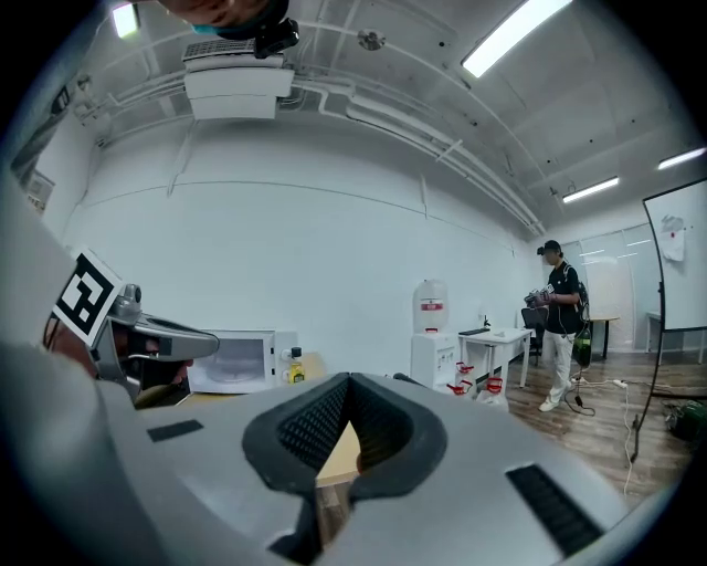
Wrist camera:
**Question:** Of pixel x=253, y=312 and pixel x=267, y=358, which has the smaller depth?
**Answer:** pixel x=267, y=358

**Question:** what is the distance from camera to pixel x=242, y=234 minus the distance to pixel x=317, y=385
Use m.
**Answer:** 1.006

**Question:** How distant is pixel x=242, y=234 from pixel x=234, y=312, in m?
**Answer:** 0.577

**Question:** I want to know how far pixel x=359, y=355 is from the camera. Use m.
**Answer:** 1.296

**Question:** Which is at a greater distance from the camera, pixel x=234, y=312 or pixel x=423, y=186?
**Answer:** pixel x=423, y=186

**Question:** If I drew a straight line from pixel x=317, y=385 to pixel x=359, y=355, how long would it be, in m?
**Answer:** 1.297

